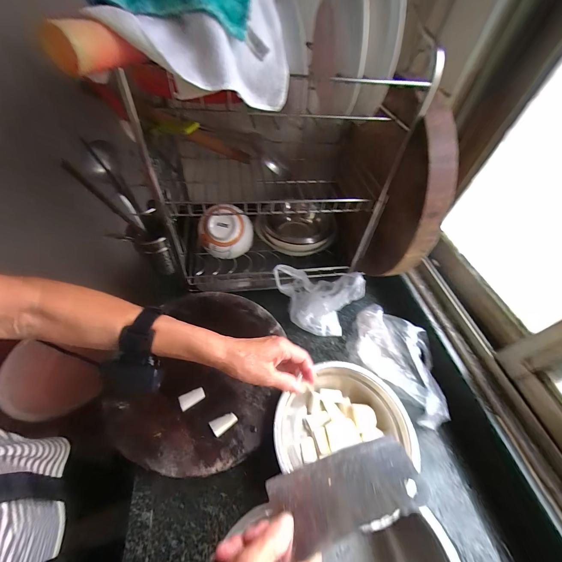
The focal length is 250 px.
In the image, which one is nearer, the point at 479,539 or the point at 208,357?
the point at 208,357

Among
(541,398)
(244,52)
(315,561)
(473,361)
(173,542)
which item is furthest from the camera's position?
(473,361)

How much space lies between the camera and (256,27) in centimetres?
29.0

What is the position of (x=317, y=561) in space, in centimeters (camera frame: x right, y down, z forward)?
(3.2, 24.7, 22.3)

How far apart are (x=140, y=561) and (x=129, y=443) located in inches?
5.42

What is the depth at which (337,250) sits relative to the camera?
663 millimetres

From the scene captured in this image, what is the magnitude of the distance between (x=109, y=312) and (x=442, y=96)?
0.627 metres

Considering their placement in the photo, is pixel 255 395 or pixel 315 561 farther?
pixel 255 395

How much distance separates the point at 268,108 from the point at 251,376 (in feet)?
1.072

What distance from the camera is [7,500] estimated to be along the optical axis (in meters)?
0.278

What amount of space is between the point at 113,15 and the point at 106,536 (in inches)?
46.17

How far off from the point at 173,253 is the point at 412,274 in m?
0.521

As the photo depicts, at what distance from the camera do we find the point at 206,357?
313 mm

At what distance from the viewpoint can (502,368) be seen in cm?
42.8

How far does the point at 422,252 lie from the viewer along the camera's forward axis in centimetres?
42.8

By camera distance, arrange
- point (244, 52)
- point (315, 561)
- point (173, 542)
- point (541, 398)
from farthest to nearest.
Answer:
point (541, 398)
point (173, 542)
point (244, 52)
point (315, 561)

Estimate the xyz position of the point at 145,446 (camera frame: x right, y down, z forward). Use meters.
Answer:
(-0.194, 0.238, 0.363)

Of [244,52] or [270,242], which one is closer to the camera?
[244,52]

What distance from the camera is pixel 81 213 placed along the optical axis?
50.9 cm

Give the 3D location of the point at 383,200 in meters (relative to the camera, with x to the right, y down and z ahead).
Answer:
(0.184, -0.145, 0.455)

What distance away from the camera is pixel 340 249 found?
2.175ft

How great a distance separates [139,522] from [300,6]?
762 mm

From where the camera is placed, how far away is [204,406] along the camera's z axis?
40.7 centimetres
